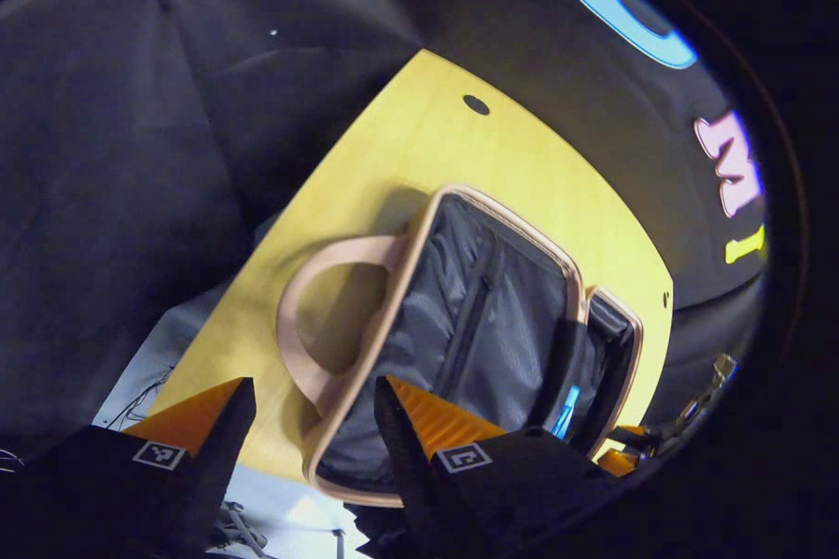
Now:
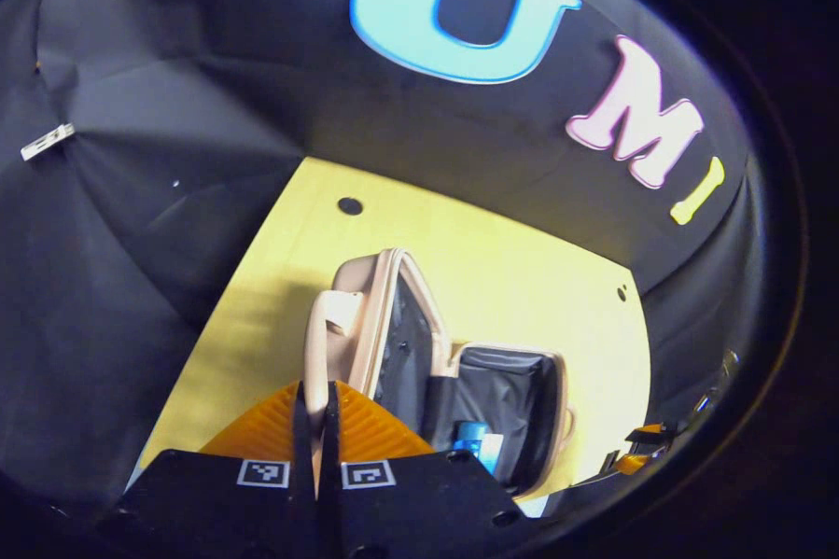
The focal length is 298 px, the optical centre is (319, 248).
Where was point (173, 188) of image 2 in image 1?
[268, 36]
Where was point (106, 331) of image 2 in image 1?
[135, 202]
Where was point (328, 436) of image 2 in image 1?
on the gripper
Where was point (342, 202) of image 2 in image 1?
[467, 99]
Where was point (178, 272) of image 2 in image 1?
[247, 139]
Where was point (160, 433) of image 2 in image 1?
[204, 354]
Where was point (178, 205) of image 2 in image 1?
[267, 57]
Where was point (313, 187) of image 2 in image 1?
[437, 78]
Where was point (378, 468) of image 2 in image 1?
on the gripper
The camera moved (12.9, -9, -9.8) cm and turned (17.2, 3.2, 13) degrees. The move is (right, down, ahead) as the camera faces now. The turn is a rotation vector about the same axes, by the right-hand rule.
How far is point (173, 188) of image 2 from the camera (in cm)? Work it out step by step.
Same point in image 1: (268, 36)
Lens distortion: too large to triangulate
Estimated depth ≈ 56.0 cm
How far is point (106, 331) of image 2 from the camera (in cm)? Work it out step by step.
Same point in image 1: (135, 202)
Lens distortion: too large to triangulate
Estimated depth ≈ 48.5 cm
